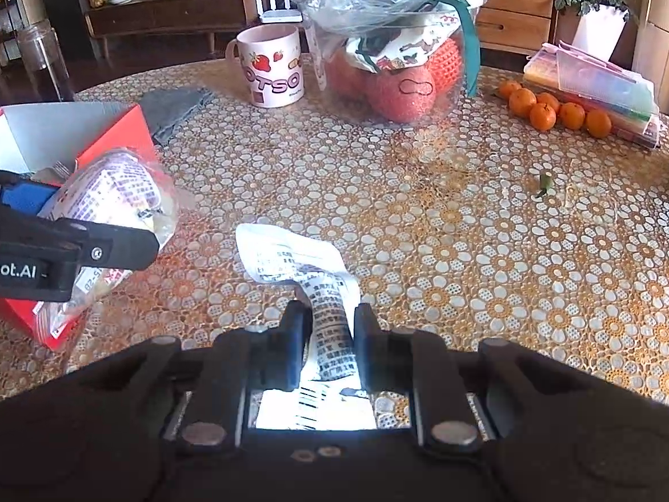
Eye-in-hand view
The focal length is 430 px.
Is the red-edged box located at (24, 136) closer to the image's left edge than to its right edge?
yes
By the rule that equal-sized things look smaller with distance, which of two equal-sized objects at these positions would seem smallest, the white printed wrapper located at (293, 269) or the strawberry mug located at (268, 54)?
the strawberry mug
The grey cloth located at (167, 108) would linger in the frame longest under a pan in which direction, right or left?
left
